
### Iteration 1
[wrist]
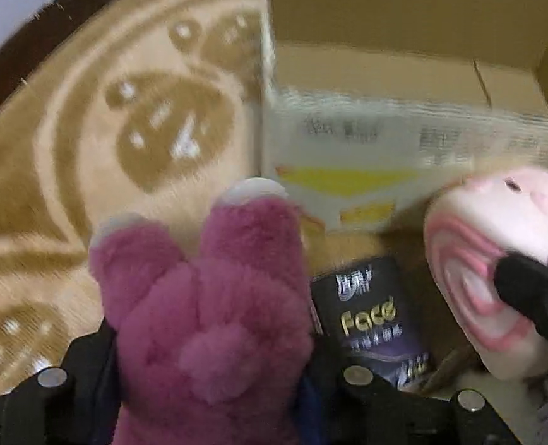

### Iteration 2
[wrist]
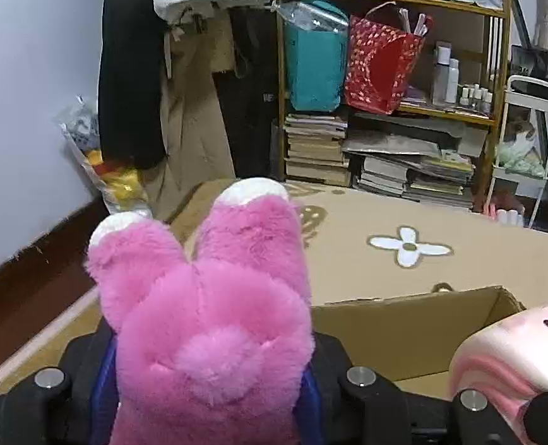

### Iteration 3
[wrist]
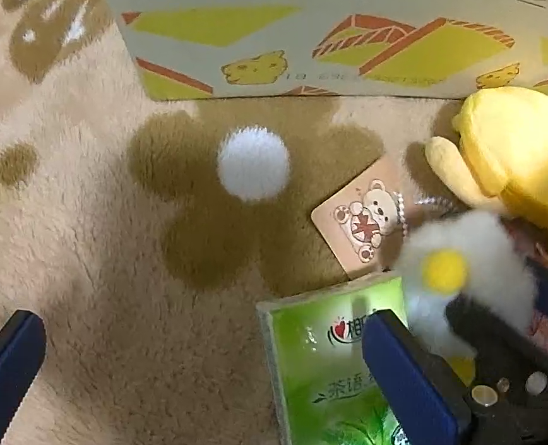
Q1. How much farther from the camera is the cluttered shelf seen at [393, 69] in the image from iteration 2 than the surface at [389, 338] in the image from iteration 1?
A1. 804 millimeters


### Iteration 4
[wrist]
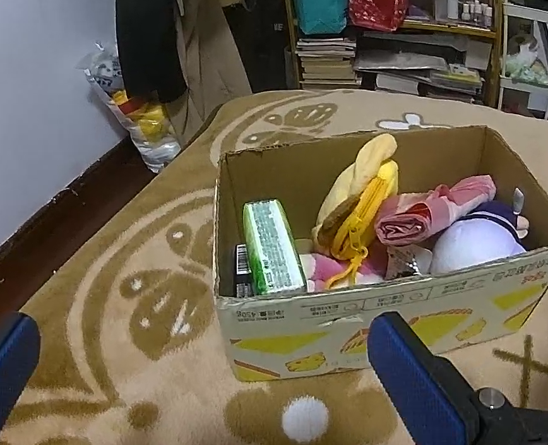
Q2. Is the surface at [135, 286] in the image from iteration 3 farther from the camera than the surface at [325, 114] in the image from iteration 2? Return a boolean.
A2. false

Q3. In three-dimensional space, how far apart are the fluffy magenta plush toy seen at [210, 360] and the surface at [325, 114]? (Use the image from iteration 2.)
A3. 1151 millimeters

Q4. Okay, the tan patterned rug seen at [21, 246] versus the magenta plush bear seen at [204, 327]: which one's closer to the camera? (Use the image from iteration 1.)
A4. the magenta plush bear

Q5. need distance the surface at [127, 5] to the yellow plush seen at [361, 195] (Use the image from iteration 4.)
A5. 1034 millimeters

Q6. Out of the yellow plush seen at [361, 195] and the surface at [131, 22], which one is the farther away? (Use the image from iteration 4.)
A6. the surface at [131, 22]

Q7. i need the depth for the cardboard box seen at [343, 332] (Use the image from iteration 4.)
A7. 231 millimeters

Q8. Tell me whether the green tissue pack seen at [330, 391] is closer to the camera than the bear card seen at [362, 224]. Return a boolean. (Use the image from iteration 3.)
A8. true

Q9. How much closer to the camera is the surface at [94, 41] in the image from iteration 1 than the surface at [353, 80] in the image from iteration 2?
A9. 739 millimeters

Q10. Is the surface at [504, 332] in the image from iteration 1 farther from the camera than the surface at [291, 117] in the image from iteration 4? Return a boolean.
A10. false

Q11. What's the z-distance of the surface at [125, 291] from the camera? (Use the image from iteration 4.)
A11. 358 millimeters

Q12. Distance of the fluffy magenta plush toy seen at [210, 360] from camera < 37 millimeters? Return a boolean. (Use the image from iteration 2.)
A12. false

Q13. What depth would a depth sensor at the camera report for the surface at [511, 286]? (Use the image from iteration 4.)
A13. 225 millimeters

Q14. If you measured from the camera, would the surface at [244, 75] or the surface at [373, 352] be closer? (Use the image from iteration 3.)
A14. the surface at [373, 352]

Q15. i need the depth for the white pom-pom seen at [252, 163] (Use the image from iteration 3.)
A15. 175 millimeters

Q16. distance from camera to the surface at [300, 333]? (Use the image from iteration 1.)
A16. 92 millimeters

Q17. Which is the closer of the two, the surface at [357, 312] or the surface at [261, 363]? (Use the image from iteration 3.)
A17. the surface at [357, 312]

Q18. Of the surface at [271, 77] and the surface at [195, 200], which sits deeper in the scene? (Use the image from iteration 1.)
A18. the surface at [195, 200]

